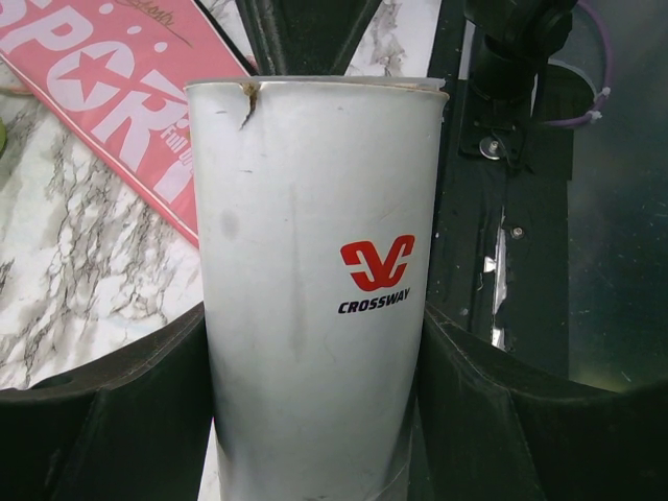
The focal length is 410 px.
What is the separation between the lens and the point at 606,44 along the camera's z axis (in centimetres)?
47.7

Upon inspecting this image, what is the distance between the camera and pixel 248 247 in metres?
0.088

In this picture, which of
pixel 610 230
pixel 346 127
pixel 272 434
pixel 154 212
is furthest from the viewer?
pixel 154 212

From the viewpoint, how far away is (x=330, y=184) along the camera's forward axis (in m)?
0.081

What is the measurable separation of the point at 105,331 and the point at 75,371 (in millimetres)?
338

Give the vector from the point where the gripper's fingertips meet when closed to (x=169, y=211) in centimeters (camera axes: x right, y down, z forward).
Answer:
(-16.1, -6.3, 25.8)

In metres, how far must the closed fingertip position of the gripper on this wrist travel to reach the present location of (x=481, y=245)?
0.279

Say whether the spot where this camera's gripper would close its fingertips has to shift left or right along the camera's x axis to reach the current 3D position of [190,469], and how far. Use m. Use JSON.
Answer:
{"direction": "left", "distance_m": 0.032}

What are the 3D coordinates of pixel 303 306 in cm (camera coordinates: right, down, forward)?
(-0.7, 1.1, 8.8)

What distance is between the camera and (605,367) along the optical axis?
0.333 metres

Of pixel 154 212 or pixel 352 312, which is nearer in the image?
pixel 352 312

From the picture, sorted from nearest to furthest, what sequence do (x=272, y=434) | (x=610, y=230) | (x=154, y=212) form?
1. (x=272, y=434)
2. (x=610, y=230)
3. (x=154, y=212)

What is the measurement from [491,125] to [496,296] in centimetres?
19.1

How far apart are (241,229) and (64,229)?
1.412 feet

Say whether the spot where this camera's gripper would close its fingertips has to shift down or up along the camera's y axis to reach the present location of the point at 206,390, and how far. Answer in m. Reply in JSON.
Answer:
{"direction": "down", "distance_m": 0.020}

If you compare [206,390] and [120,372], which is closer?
[120,372]

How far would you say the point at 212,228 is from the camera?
0.093 meters

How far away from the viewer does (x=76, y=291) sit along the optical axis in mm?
394

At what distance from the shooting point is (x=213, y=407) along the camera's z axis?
0.121 meters

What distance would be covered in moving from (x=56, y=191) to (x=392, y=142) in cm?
48.6

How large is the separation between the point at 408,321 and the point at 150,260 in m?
0.361

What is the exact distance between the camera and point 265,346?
0.093 meters

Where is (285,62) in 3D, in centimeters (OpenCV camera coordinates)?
(-1.3, -5.0, 10.6)

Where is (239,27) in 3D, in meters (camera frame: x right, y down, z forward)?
(-0.129, -0.302, 0.537)

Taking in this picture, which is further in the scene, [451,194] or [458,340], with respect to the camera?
[451,194]

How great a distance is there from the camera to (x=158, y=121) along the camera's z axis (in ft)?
1.439
